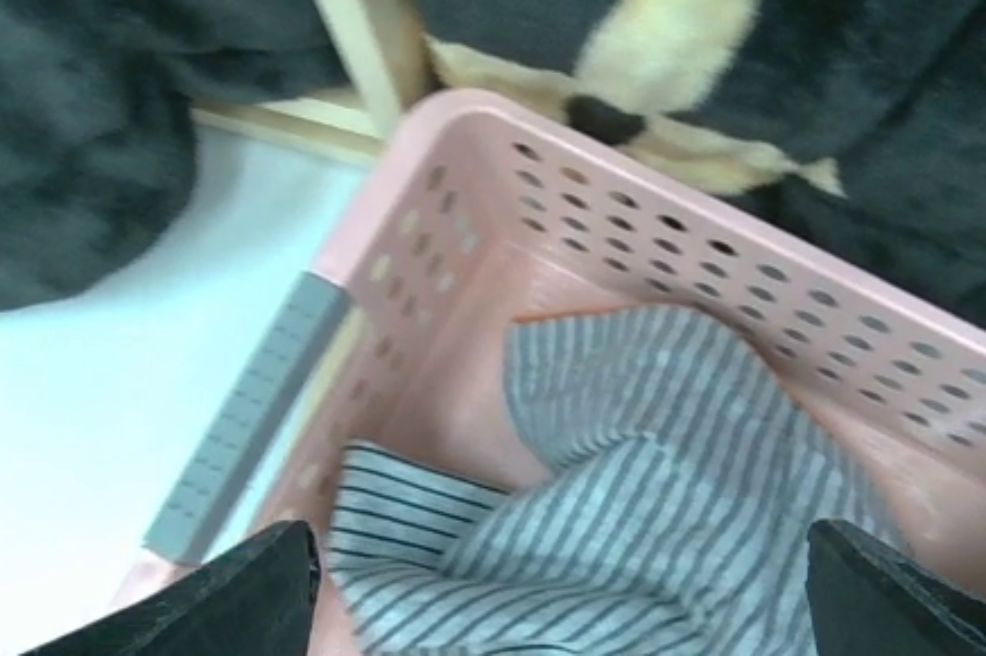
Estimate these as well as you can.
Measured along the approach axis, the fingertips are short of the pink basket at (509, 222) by 17.1 cm.
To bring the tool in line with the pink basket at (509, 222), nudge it left.
